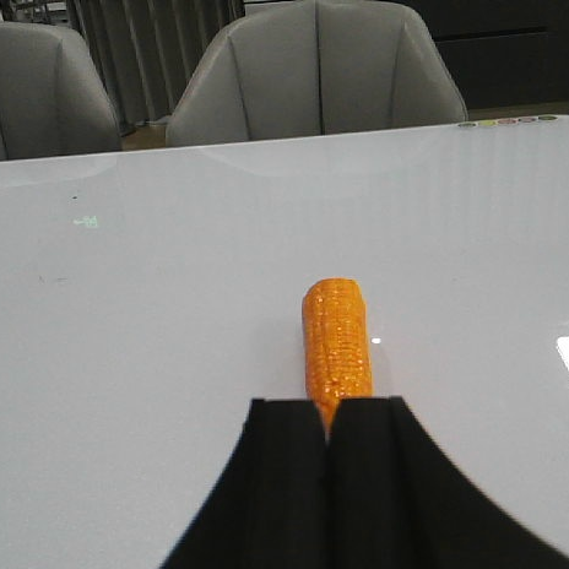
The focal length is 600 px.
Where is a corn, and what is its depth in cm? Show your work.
Pixel: (337, 342)
Edges: (306, 357), (368, 351)
Size in the image = √((368 − 306)² + (357 − 351)²) = 62 px
True size ≈ 3.8 cm
Depth = focal length × true size / size in the image = 600 × 3.8 / 62 = 36.8 cm
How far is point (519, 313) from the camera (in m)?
0.447
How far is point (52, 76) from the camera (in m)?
1.095
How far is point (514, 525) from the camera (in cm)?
7.9
